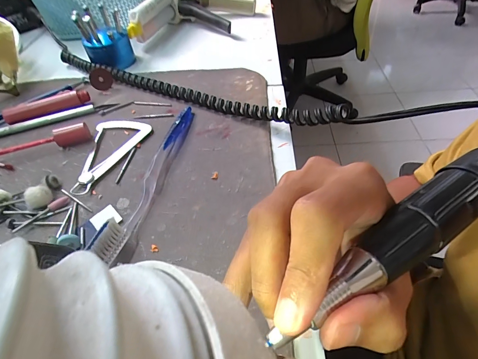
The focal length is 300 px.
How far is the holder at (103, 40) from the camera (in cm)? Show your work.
Edge pixels: (98, 3), (127, 68)
True size parallel to the image plane ≈ 9.4 cm
Size in the image = √((127 − 98)² + (68 − 3)²) = 71 px
Distance = focal length × true size ÷ size in the image = 300 × 9.4 ÷ 71 = 39.7 cm
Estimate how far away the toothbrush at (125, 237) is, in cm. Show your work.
Edge pixels: (193, 113), (95, 254)
True size parallel to the image plane ≈ 14.5 cm
Size in the image = √((193 − 95)² + (254 − 113)²) = 172 px
Distance = focal length × true size ÷ size in the image = 300 × 14.5 ÷ 172 = 25.3 cm
